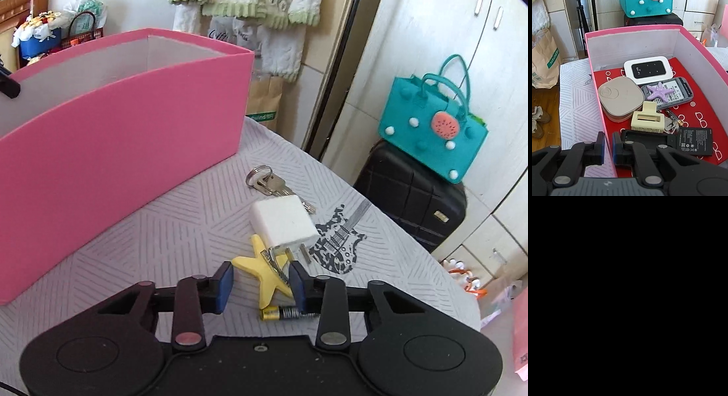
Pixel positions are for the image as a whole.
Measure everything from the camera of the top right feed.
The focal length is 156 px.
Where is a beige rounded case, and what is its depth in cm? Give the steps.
Location: (621, 98)
Opposite edges: (602, 108), (640, 89)
Apparent size = sqrt((640 - 602)^2 + (108 - 89)^2) = 42 px
Actual size: about 7.7 cm
Depth = focal length * actual size / apparent size = 156 * 7.7 / 42 = 28.6 cm
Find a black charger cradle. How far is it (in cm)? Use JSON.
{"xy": [643, 138], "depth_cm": 22.5}
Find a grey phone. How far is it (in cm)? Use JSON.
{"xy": [675, 93], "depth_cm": 27.3}
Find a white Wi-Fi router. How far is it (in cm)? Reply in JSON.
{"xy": [647, 70], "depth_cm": 31.1}
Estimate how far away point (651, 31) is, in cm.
28.7
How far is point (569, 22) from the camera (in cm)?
104.8
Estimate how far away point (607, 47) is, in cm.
29.9
